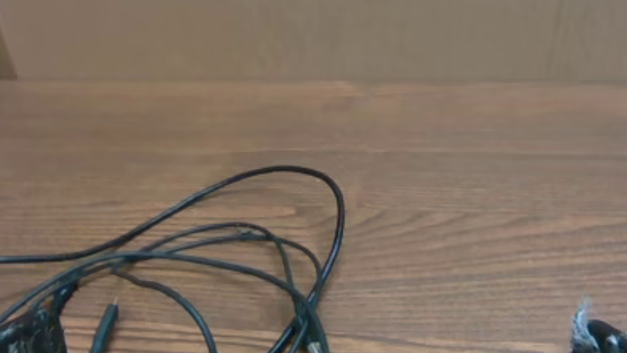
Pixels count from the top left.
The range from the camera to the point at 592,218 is 38 cm.
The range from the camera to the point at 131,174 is 47 cm.
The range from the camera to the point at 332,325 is 31 cm.
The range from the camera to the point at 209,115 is 56 cm.
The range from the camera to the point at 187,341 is 31 cm.
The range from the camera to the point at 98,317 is 33 cm.
